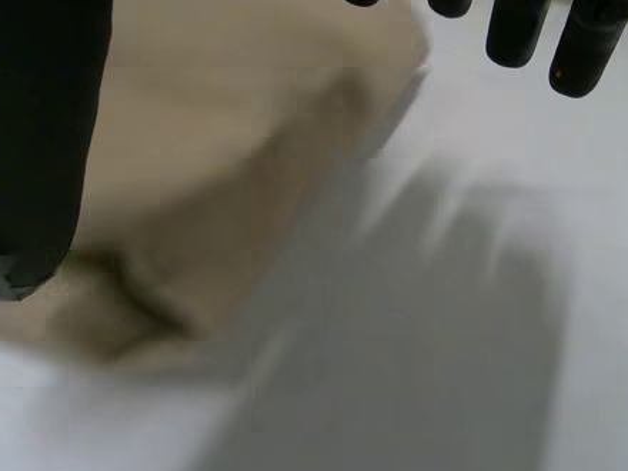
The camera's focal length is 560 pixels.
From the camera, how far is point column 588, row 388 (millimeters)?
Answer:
170 mm.
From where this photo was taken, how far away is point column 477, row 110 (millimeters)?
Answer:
329 mm.
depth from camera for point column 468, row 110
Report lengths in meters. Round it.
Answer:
0.33 m.
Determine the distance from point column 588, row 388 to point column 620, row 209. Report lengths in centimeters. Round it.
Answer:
12 cm.
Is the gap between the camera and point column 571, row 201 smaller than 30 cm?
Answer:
Yes.
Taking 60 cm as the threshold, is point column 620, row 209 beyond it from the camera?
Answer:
No.
